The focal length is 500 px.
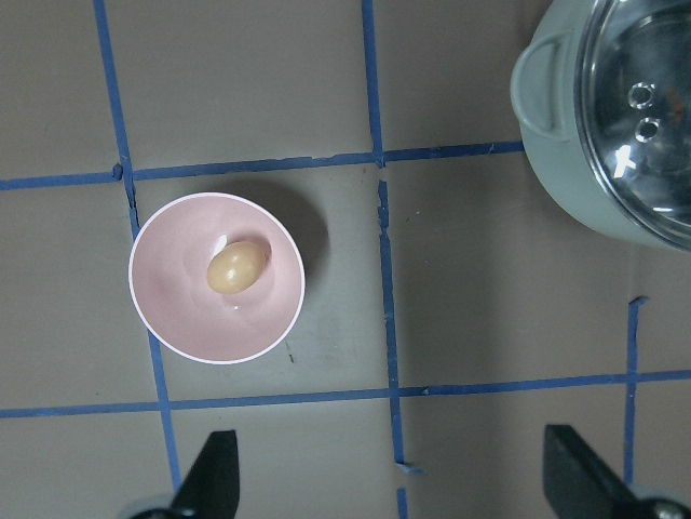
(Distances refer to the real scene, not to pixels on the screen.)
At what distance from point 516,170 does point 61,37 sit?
0.432 meters

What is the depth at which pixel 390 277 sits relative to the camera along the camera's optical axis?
1.601ft

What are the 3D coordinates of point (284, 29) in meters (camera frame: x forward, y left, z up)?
(0.445, 0.057, 0.206)

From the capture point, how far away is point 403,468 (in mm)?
529

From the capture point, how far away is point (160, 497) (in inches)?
21.42

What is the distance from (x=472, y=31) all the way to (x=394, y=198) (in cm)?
16.0

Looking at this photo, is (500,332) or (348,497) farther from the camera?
(348,497)

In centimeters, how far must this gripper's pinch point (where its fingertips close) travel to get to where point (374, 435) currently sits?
38.3

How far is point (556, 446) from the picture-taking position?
13.6 centimetres

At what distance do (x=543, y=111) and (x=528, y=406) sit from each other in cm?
29.9

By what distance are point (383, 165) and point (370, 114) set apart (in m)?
0.048

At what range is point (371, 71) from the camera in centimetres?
45.1

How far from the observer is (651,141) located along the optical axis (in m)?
0.413

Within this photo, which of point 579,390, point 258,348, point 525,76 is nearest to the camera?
point 525,76

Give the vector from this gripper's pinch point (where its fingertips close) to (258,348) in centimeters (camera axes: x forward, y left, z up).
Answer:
(27.9, 9.1, -1.9)

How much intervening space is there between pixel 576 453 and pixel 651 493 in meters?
0.518

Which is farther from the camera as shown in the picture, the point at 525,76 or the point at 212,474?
the point at 525,76

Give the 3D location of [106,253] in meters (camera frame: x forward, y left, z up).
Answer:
(0.489, 0.236, 0.008)

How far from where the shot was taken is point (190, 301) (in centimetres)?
47.3

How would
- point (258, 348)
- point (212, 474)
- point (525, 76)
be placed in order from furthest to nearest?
1. point (258, 348)
2. point (525, 76)
3. point (212, 474)

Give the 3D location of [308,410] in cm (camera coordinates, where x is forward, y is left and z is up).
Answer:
(51.8, 4.2, -15.4)

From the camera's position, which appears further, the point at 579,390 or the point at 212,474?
the point at 579,390

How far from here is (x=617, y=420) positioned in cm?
51.3

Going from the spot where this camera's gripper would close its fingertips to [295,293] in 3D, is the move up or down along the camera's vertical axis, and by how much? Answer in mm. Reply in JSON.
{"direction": "up", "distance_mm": 30}

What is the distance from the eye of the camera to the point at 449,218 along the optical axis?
1.558 ft

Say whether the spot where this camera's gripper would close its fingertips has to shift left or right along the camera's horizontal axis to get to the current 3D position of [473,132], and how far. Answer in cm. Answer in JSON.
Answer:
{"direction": "right", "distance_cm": 10.2}
